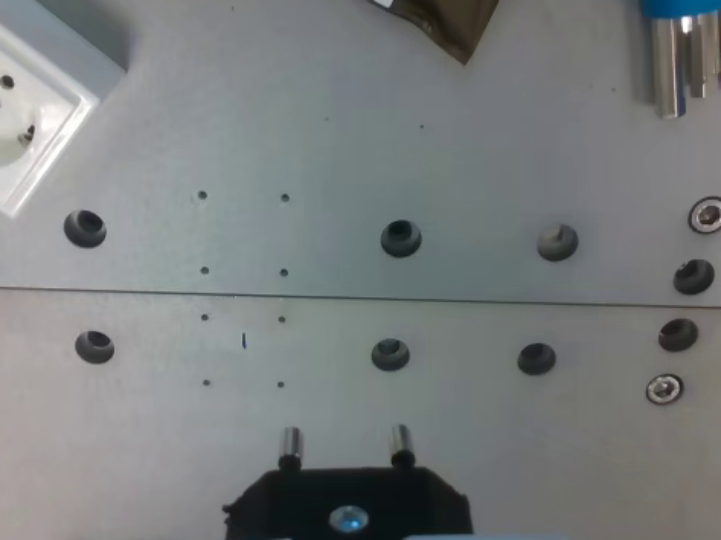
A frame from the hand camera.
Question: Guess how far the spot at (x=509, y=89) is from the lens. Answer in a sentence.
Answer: From the lens, the spot at (x=509, y=89) is about 0.390 meters away.

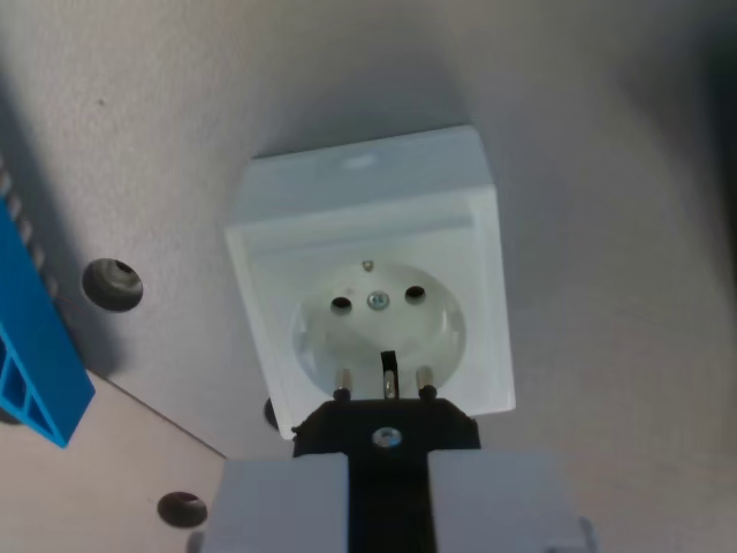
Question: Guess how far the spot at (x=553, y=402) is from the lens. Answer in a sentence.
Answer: From the lens, the spot at (x=553, y=402) is about 0.229 meters away.

